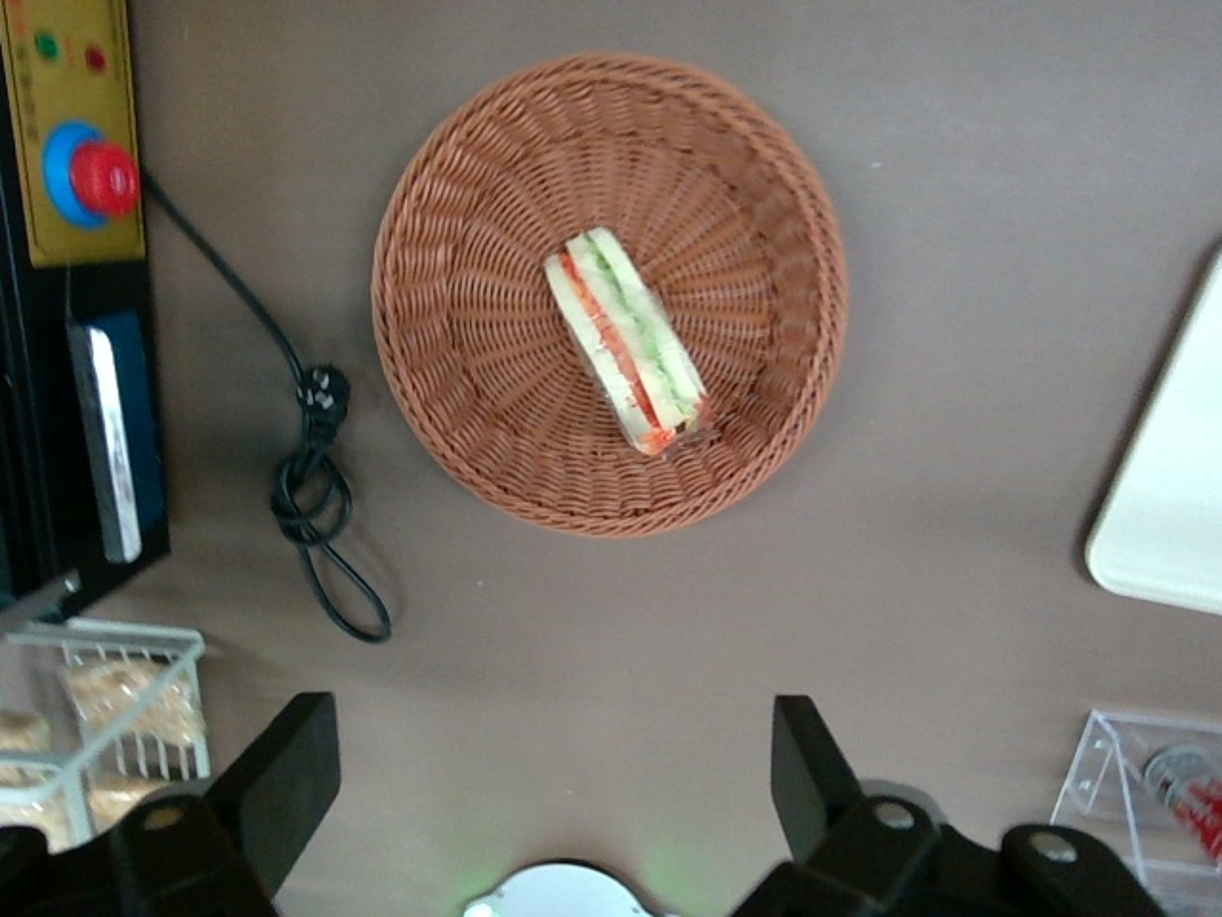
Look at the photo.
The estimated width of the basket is eleven inches.
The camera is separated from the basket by nineteen inches.
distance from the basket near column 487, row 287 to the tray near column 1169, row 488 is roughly nineteen inches
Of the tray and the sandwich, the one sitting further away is the tray.
